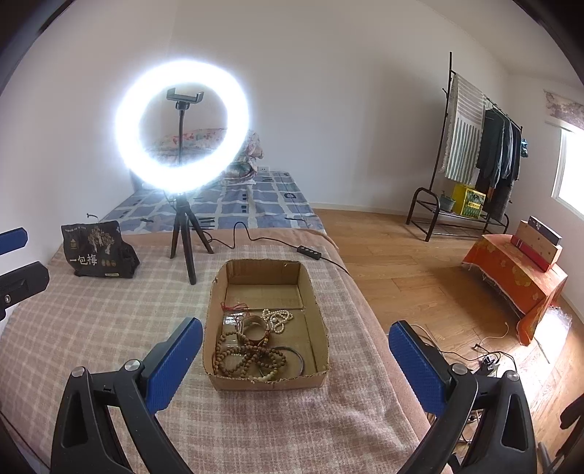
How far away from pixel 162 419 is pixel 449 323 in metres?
1.124

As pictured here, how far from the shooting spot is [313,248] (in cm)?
65.0

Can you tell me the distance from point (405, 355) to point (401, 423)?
28.2cm

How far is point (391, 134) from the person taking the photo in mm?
1603

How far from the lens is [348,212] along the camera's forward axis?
1900mm

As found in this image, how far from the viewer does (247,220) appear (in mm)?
809

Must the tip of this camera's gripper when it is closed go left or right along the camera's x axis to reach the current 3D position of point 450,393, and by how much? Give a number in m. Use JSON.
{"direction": "right", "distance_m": 0.053}

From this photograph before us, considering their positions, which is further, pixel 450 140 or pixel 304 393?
pixel 450 140

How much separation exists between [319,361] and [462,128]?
200.1 cm

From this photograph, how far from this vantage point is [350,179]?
179.9 centimetres

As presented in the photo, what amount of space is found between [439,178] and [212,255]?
200.5cm

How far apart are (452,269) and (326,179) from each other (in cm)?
119.5

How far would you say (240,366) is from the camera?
30.0 centimetres

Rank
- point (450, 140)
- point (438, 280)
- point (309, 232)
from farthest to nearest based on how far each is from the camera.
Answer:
point (450, 140), point (438, 280), point (309, 232)

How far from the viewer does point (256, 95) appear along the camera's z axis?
1330 mm

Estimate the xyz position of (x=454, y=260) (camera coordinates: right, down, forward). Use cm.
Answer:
(119.6, 5.0, 136.8)

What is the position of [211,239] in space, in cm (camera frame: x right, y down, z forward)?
(-24.0, -4.2, 62.9)

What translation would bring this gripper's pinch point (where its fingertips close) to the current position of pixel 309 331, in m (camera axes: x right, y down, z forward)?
(0.027, 0.100, 0.249)

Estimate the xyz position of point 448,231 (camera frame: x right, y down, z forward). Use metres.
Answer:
(1.518, -0.216, 1.819)

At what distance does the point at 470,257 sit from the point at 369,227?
82.1cm

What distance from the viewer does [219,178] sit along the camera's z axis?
1172mm

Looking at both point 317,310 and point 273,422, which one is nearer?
point 273,422

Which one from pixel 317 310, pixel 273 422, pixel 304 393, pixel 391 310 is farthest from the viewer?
pixel 391 310

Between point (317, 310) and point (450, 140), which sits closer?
point (317, 310)

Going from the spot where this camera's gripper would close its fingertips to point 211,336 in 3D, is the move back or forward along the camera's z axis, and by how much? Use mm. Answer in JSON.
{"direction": "forward", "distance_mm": 181}

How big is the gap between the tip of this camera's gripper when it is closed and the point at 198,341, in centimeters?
5.8

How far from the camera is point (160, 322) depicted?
0.360 meters
